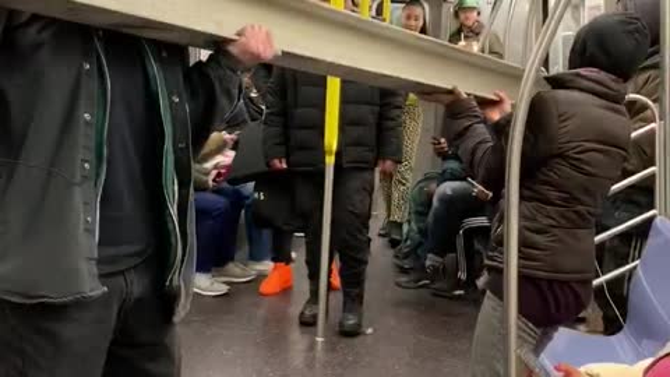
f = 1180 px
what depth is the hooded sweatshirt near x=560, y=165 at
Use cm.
approximately 378.8 centimetres

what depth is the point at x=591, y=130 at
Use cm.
approximately 377.5 centimetres

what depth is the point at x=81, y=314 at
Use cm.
approximately 336.1 centimetres

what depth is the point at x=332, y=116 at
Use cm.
approximately 537.3 centimetres

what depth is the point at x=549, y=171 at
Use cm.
approximately 380.0 centimetres

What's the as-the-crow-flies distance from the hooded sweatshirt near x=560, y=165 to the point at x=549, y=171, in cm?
approximately 4.0 centimetres

